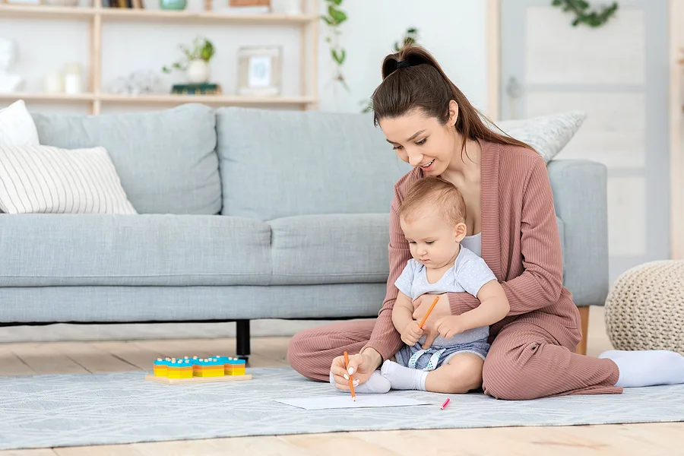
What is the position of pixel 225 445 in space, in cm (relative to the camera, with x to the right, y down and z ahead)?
(-19, 35, 245)

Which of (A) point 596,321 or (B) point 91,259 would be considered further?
(A) point 596,321

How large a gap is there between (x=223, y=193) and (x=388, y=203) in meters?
0.57

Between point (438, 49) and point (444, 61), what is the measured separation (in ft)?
0.23

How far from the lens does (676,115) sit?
8767 millimetres

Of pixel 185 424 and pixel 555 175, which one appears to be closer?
pixel 185 424

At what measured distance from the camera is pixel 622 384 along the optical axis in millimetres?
3569

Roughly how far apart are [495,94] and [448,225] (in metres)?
5.30

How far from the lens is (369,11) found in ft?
27.8

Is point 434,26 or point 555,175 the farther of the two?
point 434,26

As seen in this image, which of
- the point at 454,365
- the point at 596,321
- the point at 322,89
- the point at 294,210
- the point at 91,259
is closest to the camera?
the point at 454,365

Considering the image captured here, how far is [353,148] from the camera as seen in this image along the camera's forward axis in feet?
17.8

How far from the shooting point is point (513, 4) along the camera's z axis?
28.2 ft

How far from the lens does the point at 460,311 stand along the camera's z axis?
3355mm

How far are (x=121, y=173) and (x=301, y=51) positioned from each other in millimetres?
3570

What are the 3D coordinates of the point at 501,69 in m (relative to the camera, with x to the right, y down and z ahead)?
(0.89, -0.89, 8.60)

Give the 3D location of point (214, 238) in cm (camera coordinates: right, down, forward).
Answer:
(-35, 3, 417)

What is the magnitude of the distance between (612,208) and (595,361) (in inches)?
214

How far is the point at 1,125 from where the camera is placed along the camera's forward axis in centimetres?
476

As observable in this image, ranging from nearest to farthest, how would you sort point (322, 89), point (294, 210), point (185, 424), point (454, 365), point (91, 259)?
point (185, 424) → point (454, 365) → point (91, 259) → point (294, 210) → point (322, 89)

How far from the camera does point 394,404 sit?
3.02m

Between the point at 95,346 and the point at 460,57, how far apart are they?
3.86 m

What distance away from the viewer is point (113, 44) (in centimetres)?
805
